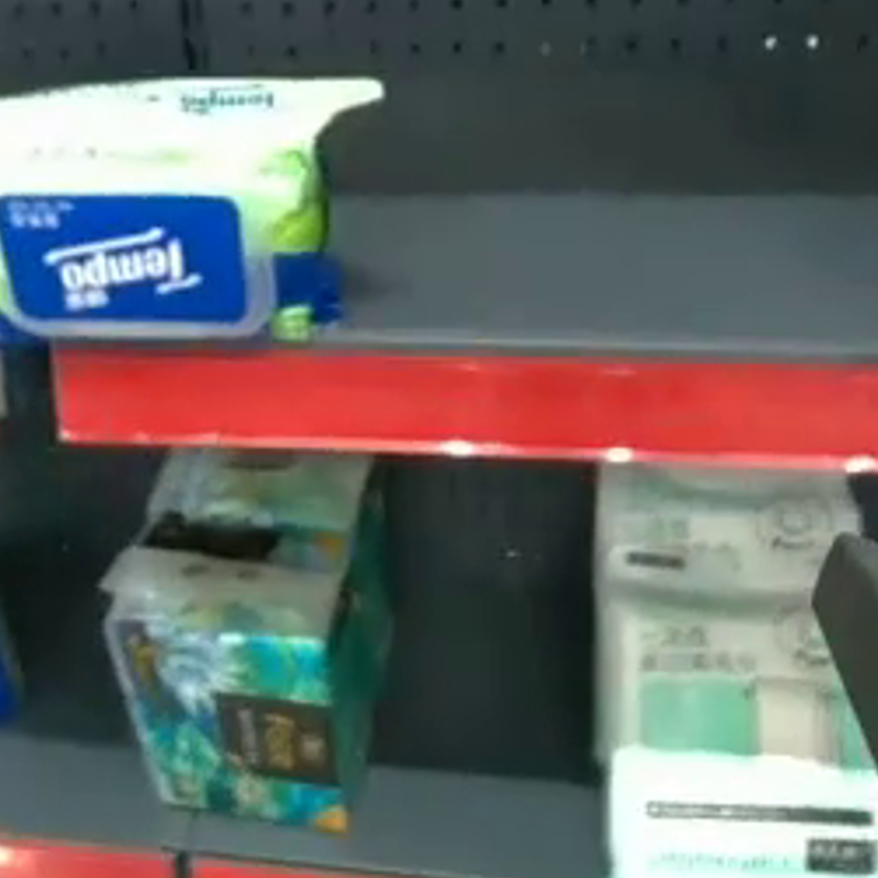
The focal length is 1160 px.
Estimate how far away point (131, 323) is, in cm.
46.4
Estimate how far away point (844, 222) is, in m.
0.516
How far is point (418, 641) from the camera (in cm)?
88.6
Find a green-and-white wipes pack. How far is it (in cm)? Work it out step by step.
Position in the image: (110, 201)
Endpoints: (103, 338), (111, 86)
Size in pixels = √((111 - 103)² + (338 - 86)²) = 252 px
True size ≈ 9.4 cm
Depth = focal length × true size / size in pixels = 1160 × 9.4 / 252 = 43.3 cm
